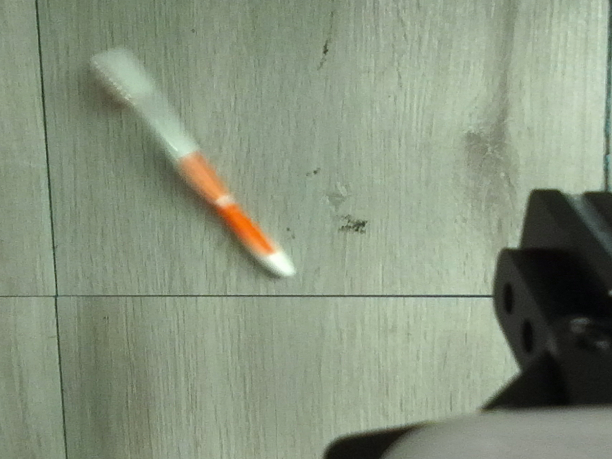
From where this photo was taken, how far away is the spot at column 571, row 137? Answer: It's about 39.8 centimeters away.
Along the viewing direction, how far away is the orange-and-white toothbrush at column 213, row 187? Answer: It's roughly 41.6 centimeters from the lens.
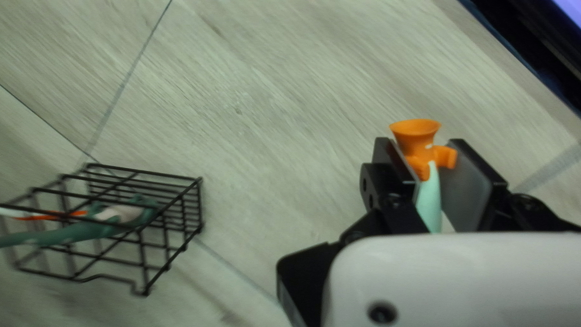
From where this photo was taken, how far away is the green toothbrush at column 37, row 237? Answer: It's about 20.9 centimeters away.
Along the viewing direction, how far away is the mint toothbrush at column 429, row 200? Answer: It's roughly 14.8 centimeters from the lens.
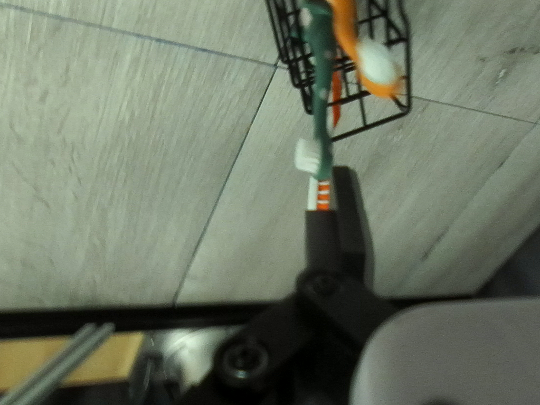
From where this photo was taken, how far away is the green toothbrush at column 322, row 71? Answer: It's about 24.5 centimeters away.
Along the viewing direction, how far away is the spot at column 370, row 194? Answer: It's roughly 52.5 centimeters from the lens.
